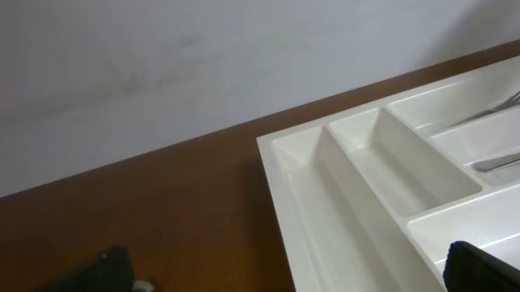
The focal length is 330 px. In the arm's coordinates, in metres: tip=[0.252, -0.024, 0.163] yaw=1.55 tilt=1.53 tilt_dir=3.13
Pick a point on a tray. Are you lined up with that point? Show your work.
Tray: at (366, 224)
Going straight down, the gripper lands: below the image
Error right in the image ≈ 0.036 m
Error up in the image ≈ 0.178 m
Image right, in the arm's axes = (cos(yaw), sin(yaw)) = (cos(1.55), sin(1.55)) = (0.021, 1.000)
Image up, in the arm's axes = (-sin(yaw), cos(yaw)) = (-1.000, 0.021)
Move = error right × image right + error up × image up = 0.036 × (0.021, 1.000) + 0.178 × (-1.000, 0.021) = (-0.177, 0.040) m
New position = tip + move = (0.252, -0.024) + (-0.177, 0.040) = (0.075, 0.016) m
Distance to move = √((-0.177)² + 0.040²) = 0.181 m
Lined up (within 0.02 m)? 0.181 ≥ 0.02, so no
